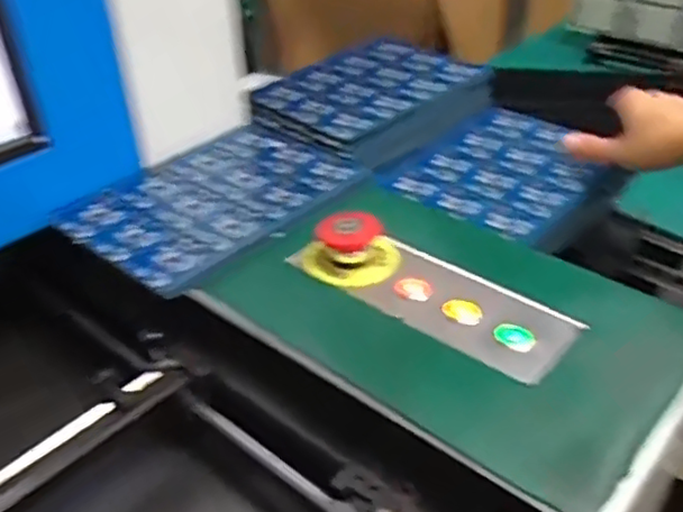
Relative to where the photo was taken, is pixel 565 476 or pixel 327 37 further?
pixel 327 37

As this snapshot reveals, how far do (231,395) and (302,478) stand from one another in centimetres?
7.1

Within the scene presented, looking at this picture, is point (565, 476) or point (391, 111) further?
point (391, 111)

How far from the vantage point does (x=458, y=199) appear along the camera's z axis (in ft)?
1.734

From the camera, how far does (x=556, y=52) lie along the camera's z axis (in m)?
1.003

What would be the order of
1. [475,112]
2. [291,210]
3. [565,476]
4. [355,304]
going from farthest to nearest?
[475,112]
[291,210]
[355,304]
[565,476]

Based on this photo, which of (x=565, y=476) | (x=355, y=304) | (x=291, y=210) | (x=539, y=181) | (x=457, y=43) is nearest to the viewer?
(x=565, y=476)

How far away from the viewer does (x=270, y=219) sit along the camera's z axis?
0.474 metres

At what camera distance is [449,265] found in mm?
443

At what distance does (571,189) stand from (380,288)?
8.16 inches

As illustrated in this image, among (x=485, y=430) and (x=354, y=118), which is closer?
(x=485, y=430)

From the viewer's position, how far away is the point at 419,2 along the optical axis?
1.274 meters

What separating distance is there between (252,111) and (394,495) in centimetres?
37.9

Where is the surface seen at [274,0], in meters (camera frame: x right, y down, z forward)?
(-0.140, -0.535, 1.443)

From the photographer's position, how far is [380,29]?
1.347 m

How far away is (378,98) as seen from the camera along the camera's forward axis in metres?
0.611

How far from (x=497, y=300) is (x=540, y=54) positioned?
0.718 metres

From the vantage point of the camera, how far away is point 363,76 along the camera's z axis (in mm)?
647

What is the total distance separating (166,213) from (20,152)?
0.339 feet

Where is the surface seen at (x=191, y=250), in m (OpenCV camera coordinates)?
(-0.096, -0.003, 0.443)

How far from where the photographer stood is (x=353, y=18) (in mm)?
1372

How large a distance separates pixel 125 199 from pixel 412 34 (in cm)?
94.0

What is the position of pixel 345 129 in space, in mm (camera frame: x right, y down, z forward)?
(3, -104, 568)
